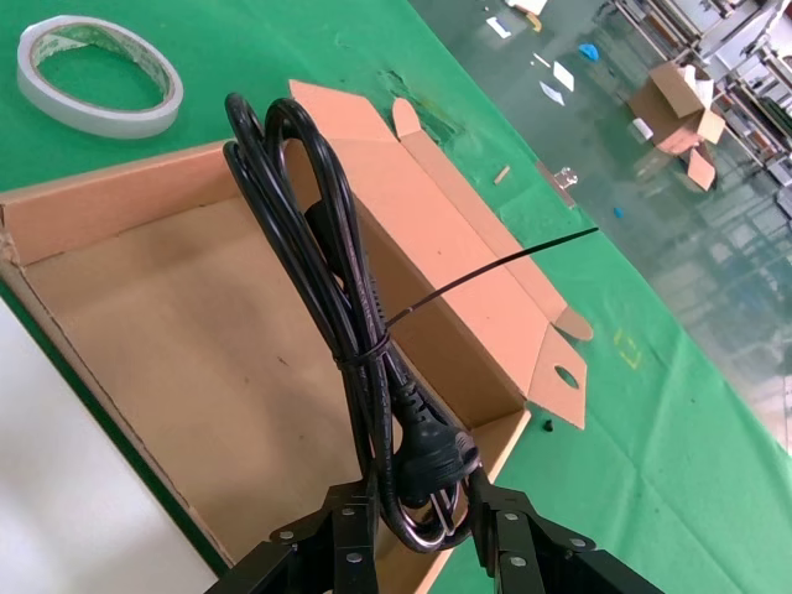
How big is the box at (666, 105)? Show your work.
True size ≈ 64.9 cm
Edge pixels: (646, 82), (699, 143)
Size in the image = √((699 − 646)² + (143 − 82)²) = 81 px
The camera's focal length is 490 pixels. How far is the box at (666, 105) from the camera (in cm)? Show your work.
Depth = focal length × true size / size in the image = 490 × 64.9 / 81 = 392.6 cm
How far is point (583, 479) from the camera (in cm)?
38.5
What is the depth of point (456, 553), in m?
0.290
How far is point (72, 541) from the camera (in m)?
0.194
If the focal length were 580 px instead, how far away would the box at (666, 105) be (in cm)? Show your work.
Depth = focal length × true size / size in the image = 580 × 64.9 / 81 = 464.7 cm
